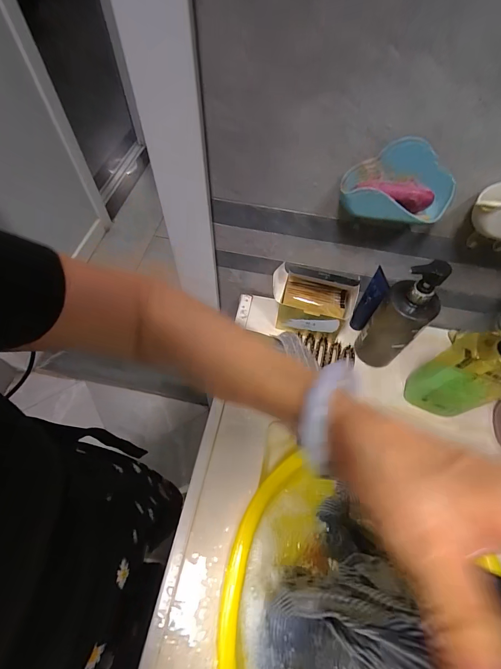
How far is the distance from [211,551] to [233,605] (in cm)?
5.9

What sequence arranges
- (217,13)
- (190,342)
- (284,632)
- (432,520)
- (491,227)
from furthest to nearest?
(284,632) → (491,227) → (217,13) → (190,342) → (432,520)

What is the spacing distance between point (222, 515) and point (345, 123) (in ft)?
1.698

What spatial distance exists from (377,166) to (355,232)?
99 millimetres

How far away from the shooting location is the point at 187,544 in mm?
403

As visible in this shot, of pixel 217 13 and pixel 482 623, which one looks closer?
pixel 482 623

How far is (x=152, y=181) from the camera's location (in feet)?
1.429

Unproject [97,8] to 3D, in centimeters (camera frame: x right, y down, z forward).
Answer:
(-15.2, -32.3, 30.9)

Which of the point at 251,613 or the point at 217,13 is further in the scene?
the point at 251,613

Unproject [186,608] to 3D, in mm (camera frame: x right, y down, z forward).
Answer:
(-75, 320, 365)

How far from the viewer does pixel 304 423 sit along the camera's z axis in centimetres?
18.6

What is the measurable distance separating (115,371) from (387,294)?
1.144m

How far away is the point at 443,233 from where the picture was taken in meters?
0.415

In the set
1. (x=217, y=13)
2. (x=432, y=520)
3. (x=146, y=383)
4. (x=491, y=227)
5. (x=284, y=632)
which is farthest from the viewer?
(x=146, y=383)

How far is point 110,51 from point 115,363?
1106mm

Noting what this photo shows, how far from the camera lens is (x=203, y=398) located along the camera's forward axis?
1239 mm

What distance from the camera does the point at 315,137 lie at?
0.381 metres

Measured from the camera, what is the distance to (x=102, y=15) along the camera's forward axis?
0.310m

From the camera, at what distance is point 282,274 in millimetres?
516

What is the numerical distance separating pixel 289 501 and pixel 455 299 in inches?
16.31

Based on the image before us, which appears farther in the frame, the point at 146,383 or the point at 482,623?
the point at 146,383

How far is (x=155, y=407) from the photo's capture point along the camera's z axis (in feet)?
4.178

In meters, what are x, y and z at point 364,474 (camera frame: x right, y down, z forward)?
(0.053, 0.065, 0.144)
